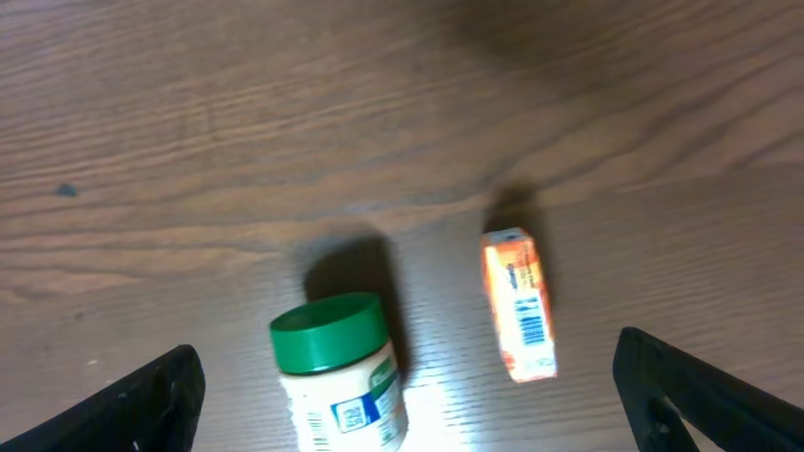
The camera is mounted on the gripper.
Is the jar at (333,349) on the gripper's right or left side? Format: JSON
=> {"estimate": "left"}
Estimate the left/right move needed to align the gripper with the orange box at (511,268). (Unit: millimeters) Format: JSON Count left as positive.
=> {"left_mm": -56}
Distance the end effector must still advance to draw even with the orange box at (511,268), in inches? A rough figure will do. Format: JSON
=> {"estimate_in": 4}
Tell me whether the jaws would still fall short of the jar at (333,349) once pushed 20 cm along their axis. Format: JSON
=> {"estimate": false}
